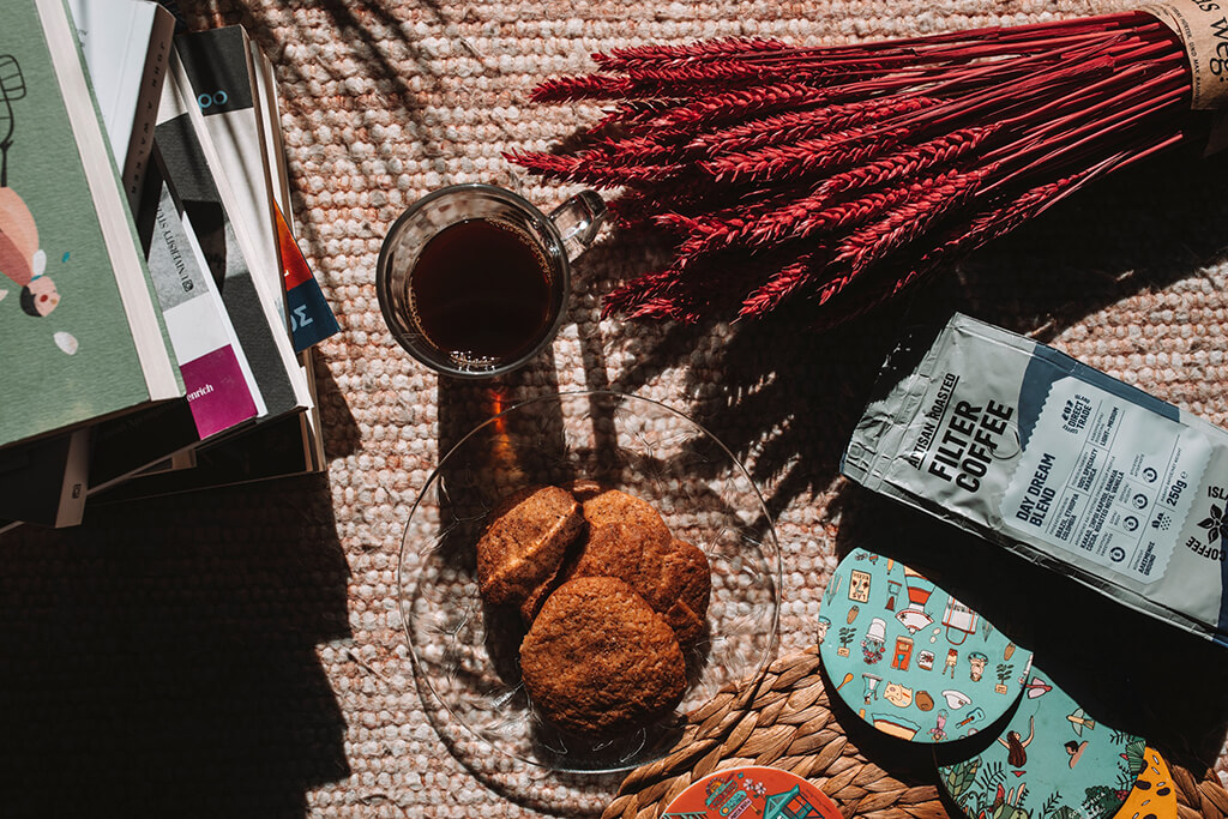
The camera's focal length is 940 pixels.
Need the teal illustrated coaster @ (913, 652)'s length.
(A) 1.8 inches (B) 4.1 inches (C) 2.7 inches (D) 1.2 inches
(B) 4.1 inches
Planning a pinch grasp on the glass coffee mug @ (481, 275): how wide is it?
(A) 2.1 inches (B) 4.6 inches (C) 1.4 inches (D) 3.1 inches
(B) 4.6 inches
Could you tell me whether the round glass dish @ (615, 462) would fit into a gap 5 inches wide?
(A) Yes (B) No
(B) No
